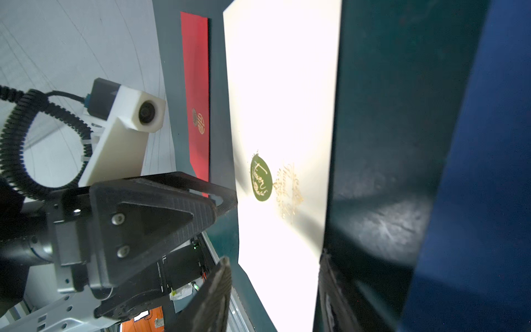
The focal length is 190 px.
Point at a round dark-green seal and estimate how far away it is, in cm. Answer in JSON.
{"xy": [260, 173], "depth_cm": 13.5}
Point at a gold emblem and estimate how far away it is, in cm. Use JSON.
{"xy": [290, 198], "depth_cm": 11.1}
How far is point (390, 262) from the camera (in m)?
0.068
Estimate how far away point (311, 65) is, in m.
0.083
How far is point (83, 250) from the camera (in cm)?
11.0
